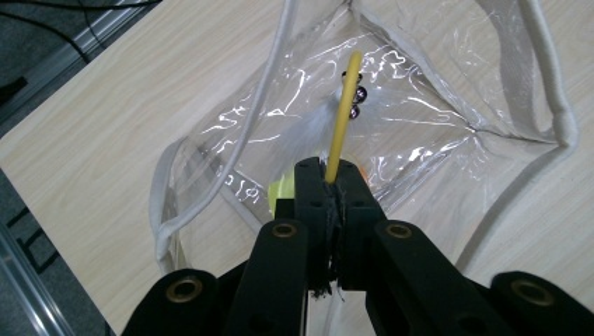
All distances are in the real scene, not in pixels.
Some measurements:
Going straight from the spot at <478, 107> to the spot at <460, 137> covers 3.8cm.
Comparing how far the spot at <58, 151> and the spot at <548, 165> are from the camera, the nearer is the spot at <548, 165>.
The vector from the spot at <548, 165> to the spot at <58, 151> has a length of 44.5cm.
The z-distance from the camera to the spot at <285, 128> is 33.2cm.
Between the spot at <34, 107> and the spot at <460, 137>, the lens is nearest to the spot at <460, 137>.
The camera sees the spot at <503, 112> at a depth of 31.7cm.
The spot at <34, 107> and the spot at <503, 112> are 137.7cm apart.
